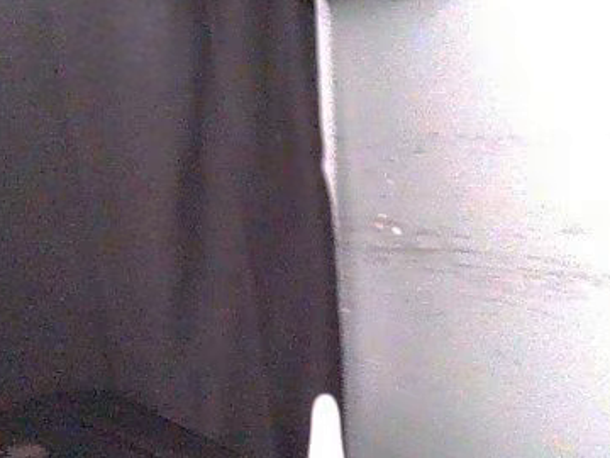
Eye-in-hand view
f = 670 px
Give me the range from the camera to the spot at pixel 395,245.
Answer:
0.850 m
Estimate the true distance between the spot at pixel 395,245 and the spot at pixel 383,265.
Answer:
0.034 m
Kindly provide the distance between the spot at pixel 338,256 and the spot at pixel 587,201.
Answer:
0.345 m
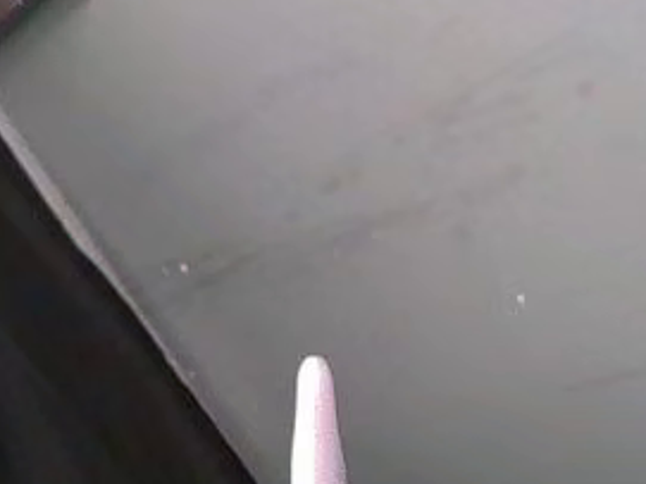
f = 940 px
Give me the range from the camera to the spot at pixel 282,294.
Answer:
0.919 m
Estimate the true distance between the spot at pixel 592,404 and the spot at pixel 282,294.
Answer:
0.299 m
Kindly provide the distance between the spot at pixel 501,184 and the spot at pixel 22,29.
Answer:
0.493 m
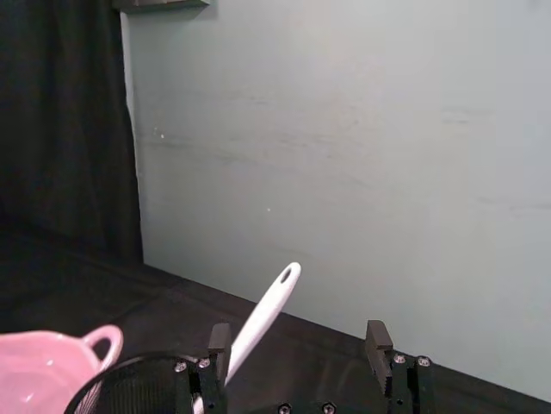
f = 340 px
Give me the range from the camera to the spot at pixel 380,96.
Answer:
0.633 m
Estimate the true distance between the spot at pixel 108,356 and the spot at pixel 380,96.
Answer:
0.590 m
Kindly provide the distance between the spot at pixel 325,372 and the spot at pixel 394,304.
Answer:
0.411 m
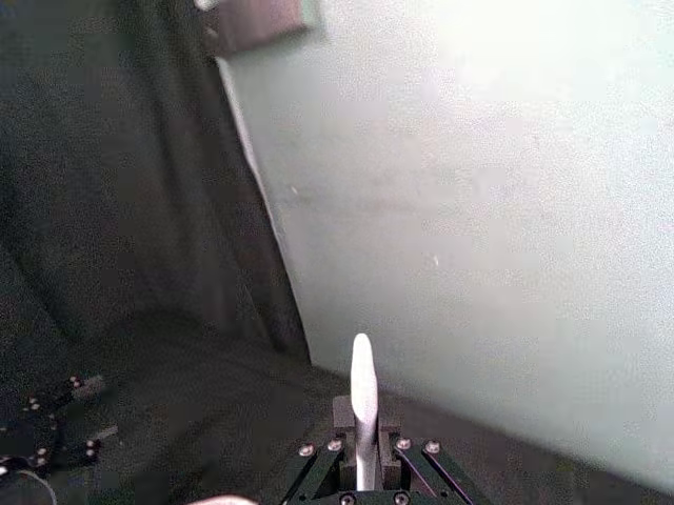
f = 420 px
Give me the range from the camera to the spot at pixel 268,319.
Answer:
1.080 m
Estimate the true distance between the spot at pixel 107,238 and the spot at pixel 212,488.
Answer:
0.610 m
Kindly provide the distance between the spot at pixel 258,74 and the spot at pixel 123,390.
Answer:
0.646 m
